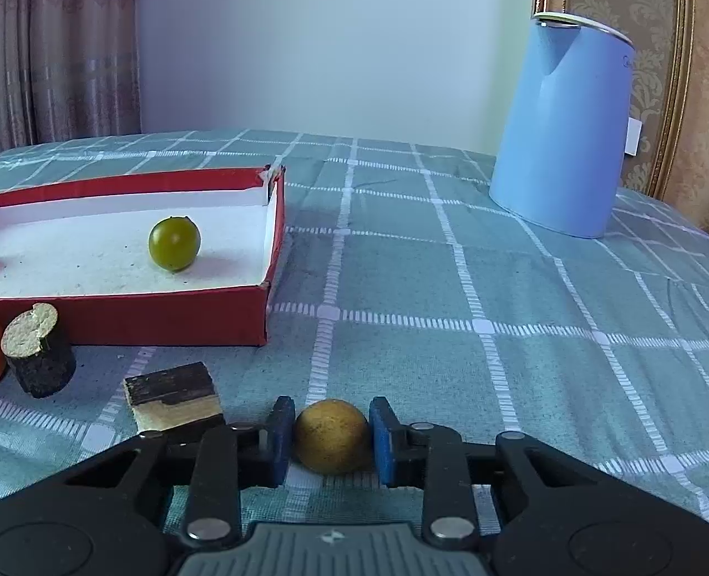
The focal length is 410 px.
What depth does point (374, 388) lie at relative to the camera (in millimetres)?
189

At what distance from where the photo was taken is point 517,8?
2.642 ft

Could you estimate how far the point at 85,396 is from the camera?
0.530ft

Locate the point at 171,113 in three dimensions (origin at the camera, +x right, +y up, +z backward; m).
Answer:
(-0.618, 0.607, -1.235)

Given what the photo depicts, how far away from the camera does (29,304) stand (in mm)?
163

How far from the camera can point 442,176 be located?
50.1 centimetres

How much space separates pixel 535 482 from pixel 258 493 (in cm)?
10.1

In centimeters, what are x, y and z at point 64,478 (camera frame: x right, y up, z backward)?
(-5.5, -3.6, -5.9)

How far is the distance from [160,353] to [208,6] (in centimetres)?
127.4

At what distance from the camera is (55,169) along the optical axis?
1.514 feet

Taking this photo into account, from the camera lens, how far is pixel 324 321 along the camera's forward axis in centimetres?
22.9

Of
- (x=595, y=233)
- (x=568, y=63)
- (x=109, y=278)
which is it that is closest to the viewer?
(x=109, y=278)

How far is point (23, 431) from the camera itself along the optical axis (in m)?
0.136

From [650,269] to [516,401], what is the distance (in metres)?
0.288

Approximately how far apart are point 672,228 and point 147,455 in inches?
27.56

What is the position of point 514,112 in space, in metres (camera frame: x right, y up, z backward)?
(0.183, 0.200, -0.418)

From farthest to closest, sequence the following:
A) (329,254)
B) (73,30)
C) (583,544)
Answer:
(73,30)
(329,254)
(583,544)

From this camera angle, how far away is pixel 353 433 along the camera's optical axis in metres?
0.125

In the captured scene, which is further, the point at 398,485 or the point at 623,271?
the point at 623,271

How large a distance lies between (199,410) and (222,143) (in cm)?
52.0

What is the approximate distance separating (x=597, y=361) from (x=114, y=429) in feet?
0.863

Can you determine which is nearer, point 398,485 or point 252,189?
point 398,485

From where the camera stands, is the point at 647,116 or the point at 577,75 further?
the point at 647,116
